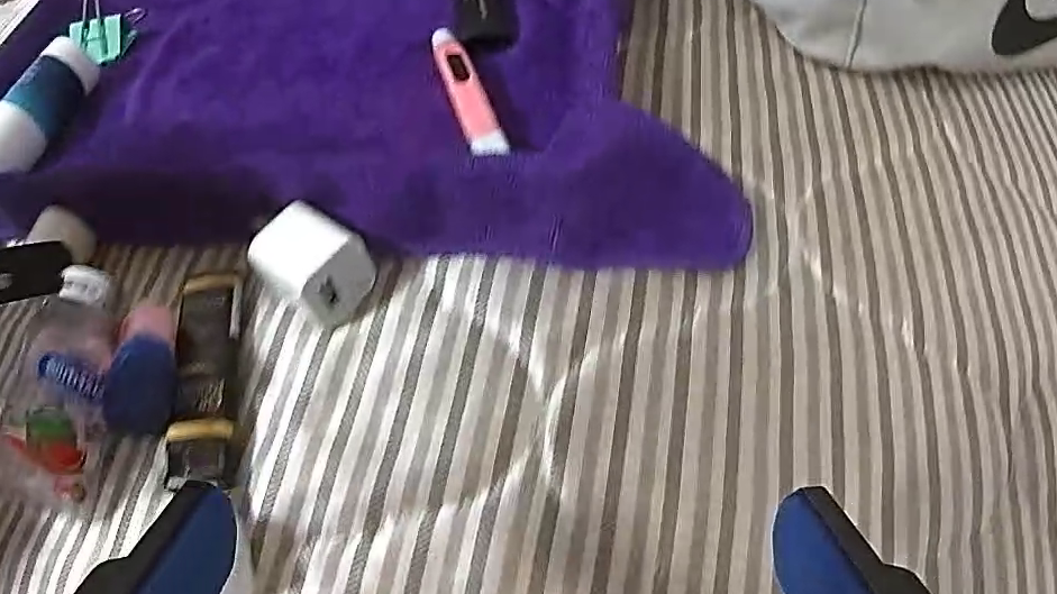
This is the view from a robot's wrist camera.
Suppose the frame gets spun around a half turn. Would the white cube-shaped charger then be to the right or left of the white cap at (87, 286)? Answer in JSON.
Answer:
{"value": "left"}
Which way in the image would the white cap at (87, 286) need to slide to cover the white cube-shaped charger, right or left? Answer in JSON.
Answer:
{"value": "right"}
